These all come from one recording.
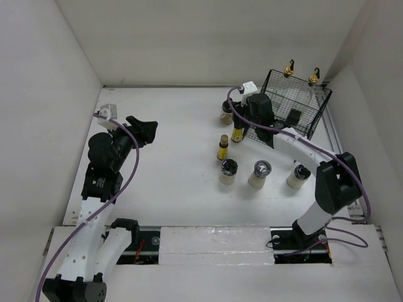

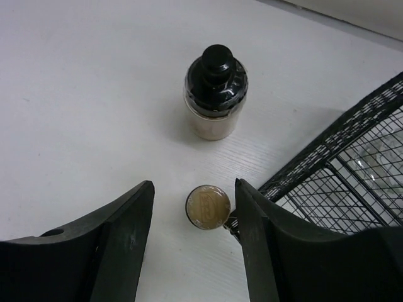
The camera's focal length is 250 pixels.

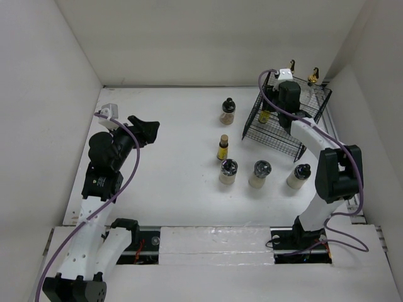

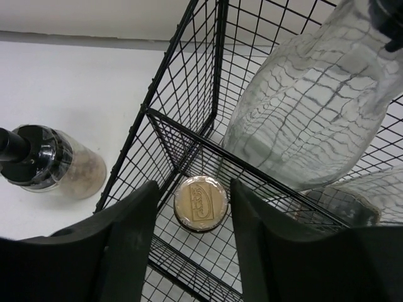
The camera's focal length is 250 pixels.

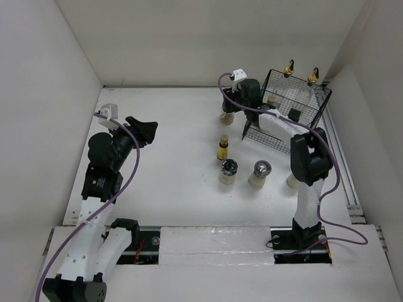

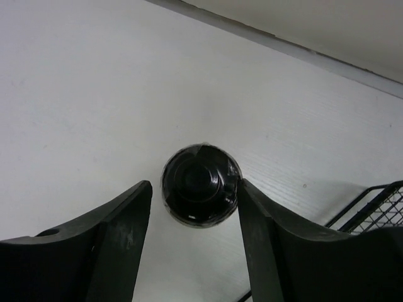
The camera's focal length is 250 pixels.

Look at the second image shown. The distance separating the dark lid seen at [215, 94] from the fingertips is 0.098 m.
